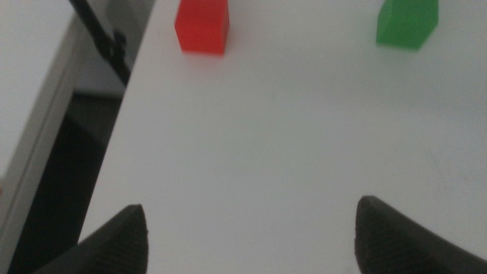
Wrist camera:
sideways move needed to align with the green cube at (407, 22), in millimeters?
178 mm to the right
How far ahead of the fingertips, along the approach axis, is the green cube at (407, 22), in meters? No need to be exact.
0.30 m
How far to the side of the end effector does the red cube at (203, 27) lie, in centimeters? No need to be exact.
5 cm to the left
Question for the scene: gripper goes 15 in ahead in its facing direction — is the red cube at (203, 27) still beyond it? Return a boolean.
False
